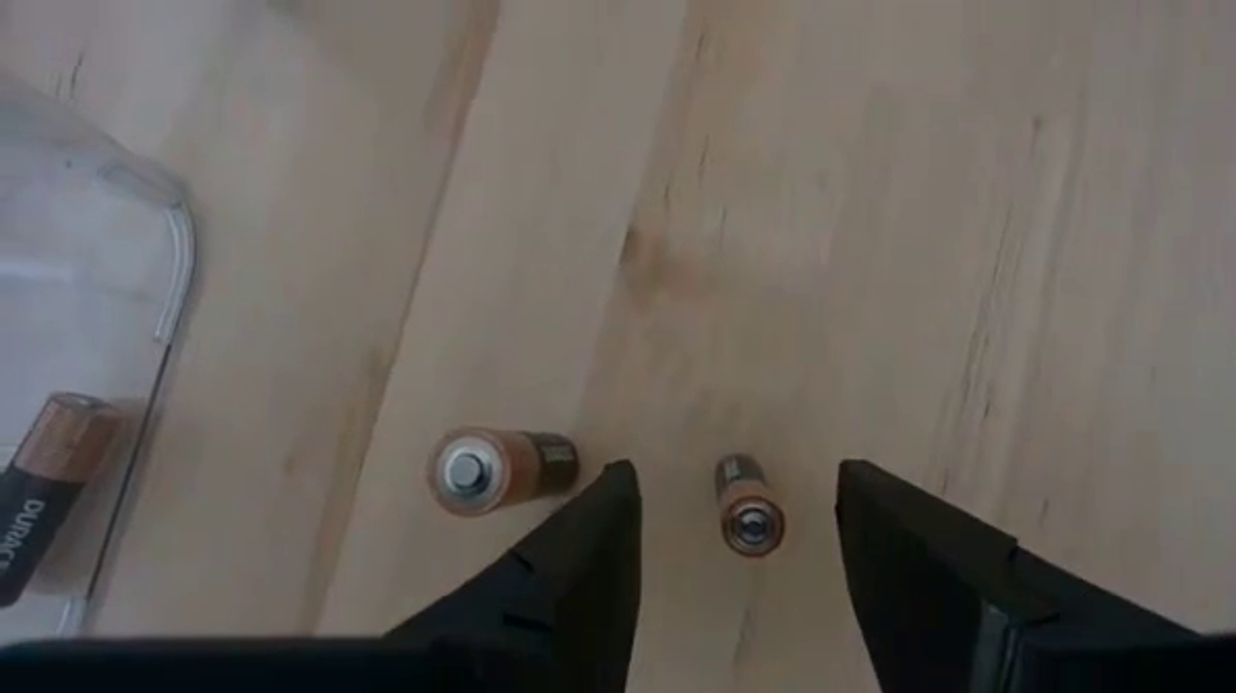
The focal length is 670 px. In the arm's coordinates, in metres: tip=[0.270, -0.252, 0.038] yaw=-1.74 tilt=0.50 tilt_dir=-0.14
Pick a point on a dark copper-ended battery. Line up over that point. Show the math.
Dark copper-ended battery: at (493, 466)
Where the gripper would land: (729, 495)
Offset right in the picture ~ -0.036 m
Offset up in the picture ~ 0.004 m
Picture right, in the arm's axes = (cos(yaw), sin(yaw)) = (cos(-1.74), sin(-1.74)) = (-0.168, -0.986)
Picture up, in the arm's axes = (-sin(yaw), cos(yaw)) = (0.986, -0.168)
Move = offset right * picture right + offset up * picture up = -0.036 * (-0.168, -0.986) + 0.004 * (0.986, -0.168) = (0.010, 0.035) m
Target = tip + move = (0.270, -0.252) + (0.010, 0.035) = (0.280, -0.217) m
Distance to move = sqrt(0.010**2 + 0.035**2) = 0.036 m
Lined up before the move (within 0.02 m)? 0.036 >= 0.02, so no
